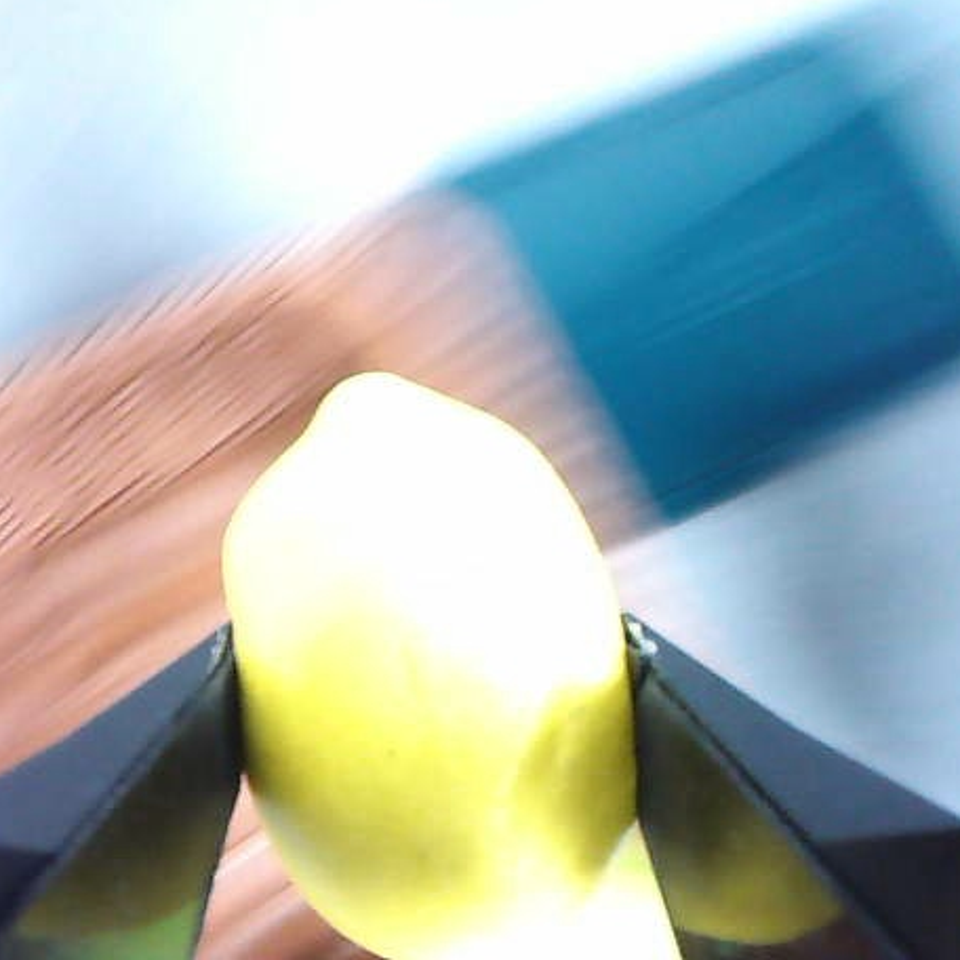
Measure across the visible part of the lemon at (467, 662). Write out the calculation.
Actual size ~ 4.6 cm
Edge pixels: (242, 690), (622, 644)
Size in pixels = sqrt((622 - 242)**2 + (690 - 644)**2) = 383 px
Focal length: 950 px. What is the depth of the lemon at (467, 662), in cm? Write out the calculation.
Distance = focal length * actual size / size in pixels = 950 * 4.6 / 383 = 11.4 cm
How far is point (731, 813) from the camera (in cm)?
9.4
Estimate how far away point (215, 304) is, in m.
0.28
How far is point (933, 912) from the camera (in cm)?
6.5
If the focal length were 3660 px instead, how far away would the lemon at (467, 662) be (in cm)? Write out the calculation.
Distance = focal length * actual size / size in pixels = 3660 * 4.6 / 383 = 44.0 cm
